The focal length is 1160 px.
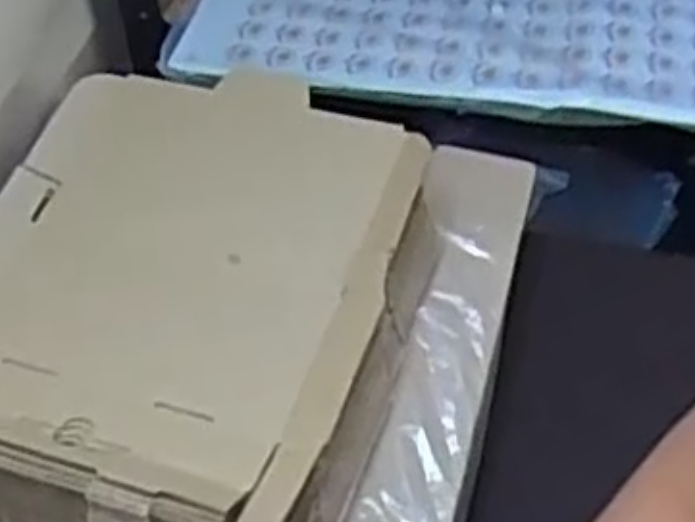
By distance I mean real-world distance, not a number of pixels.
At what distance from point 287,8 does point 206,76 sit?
0.103 meters

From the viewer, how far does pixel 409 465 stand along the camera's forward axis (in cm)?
63.3

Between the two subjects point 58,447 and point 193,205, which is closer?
point 58,447

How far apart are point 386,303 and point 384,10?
0.306 meters

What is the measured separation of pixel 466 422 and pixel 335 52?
0.308m

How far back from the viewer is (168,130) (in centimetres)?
74.1

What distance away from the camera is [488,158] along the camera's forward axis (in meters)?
0.783

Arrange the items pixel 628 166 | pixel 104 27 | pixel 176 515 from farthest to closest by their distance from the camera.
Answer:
pixel 628 166 > pixel 104 27 > pixel 176 515

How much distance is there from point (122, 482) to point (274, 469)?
0.244 feet

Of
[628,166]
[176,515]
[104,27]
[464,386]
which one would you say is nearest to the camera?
[176,515]

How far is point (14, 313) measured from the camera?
0.676m

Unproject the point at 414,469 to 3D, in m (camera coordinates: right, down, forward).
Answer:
(0.035, 0.109, 0.632)

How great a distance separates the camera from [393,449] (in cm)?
64.4

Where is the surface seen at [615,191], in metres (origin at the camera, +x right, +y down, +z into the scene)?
(0.261, -0.069, 1.146)

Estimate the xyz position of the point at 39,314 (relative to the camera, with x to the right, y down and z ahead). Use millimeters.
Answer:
(-182, 32, 683)

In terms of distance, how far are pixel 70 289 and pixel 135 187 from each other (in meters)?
0.078

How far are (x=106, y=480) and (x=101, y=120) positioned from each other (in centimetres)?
26.2

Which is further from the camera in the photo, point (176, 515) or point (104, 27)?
point (104, 27)

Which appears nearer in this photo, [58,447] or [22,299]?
[58,447]

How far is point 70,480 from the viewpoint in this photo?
57.1 centimetres

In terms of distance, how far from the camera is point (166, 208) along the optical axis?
70.1 cm

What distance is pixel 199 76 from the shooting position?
2.663 feet

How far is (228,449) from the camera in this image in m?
0.603
